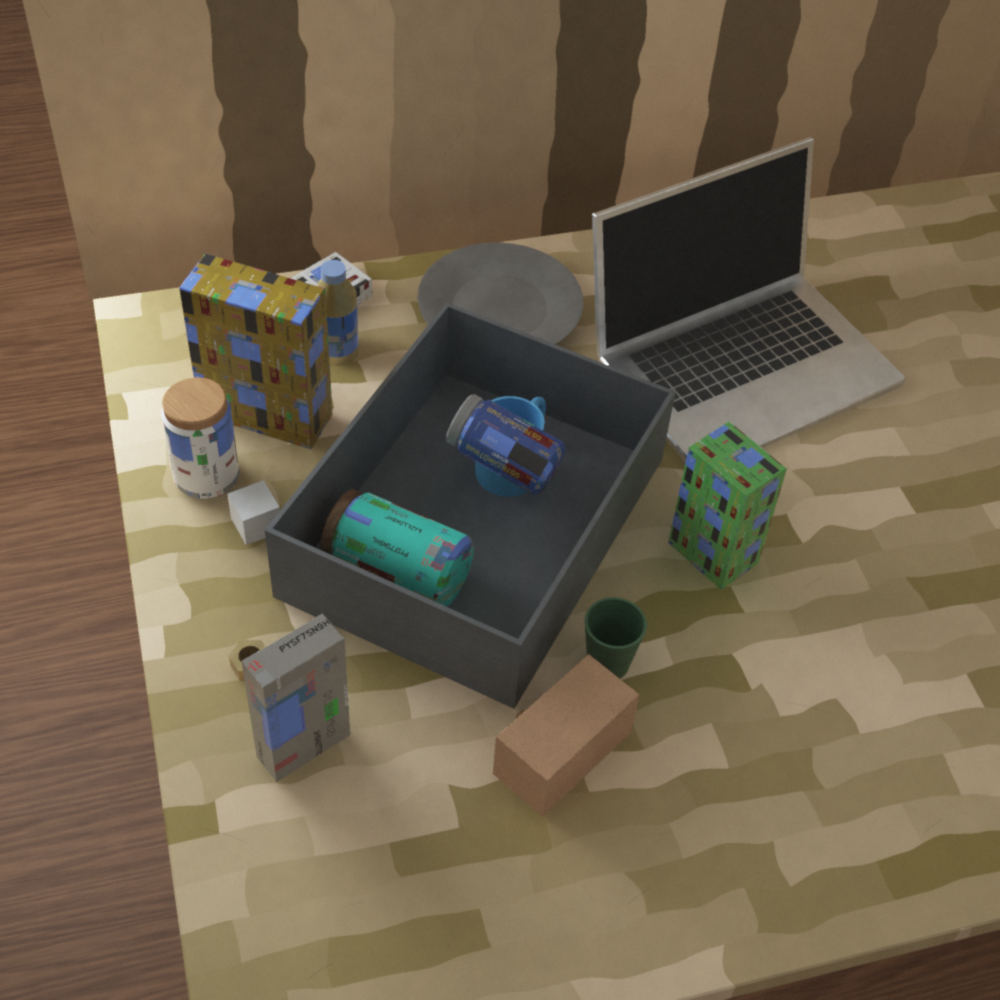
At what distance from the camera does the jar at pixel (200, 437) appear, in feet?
5.4 feet
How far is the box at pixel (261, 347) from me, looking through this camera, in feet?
5.5 feet
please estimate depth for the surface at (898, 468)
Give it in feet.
5.9 feet
